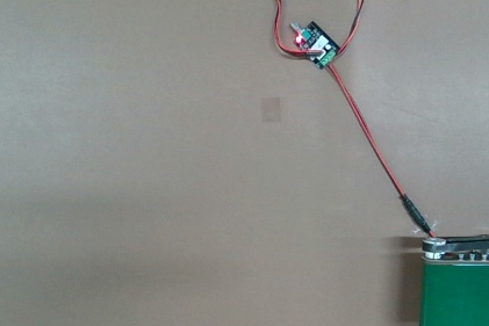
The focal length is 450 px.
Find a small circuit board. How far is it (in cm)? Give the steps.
Location: (309, 37)
Endpoints: (295, 23), (332, 60)
Span in pixels = sqrt((332 - 295)^2 + (60 - 23)^2) = 52 px
True span ≈ 6.4 cm
Depth = focal length * true span / span in pixels = 450 * 6.4 / 52 = 55.4 cm
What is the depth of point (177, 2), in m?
0.54
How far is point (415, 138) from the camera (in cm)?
57.5
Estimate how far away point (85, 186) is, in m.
0.56
